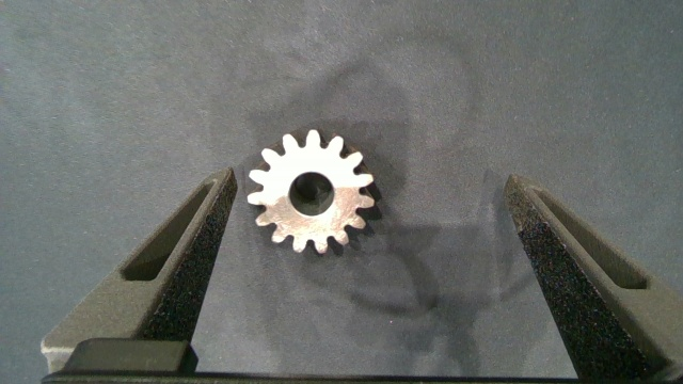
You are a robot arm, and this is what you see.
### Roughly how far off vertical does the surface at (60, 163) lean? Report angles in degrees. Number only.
90

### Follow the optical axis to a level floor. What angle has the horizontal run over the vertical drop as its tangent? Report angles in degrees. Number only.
12

